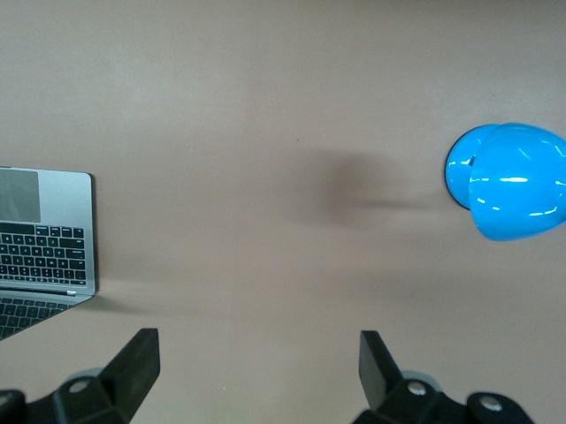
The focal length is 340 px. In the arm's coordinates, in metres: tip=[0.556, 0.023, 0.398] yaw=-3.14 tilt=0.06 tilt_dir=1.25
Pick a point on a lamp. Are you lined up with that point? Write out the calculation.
Lamp: pixel (508, 180)
Going straight down, the gripper lands at: (280, 208)
Error right in the image ≈ 0.211 m
Error up in the image ≈ 0.062 m
Image right, in the arm's axes = (cos(yaw), sin(yaw)) = (cos(-3.14), sin(-3.14)) = (-1.000, -0.002)
Image up, in the arm's axes = (-sin(yaw), cos(yaw)) = (0.002, -1.000)
Move = error right · image right + error up · image up = 0.211 · (-1.000, -0.002) + 0.062 · (0.002, -1.000) = (-0.211, -0.062) m
Target = tip + move = (0.556, 0.023) + (-0.211, -0.062) = (0.345, -0.039) m
Length of the move = √((-0.211)² + (-0.062)²) = 0.220 m
Lined up (within 0.02 m)? 0.220 ≥ 0.02, so no
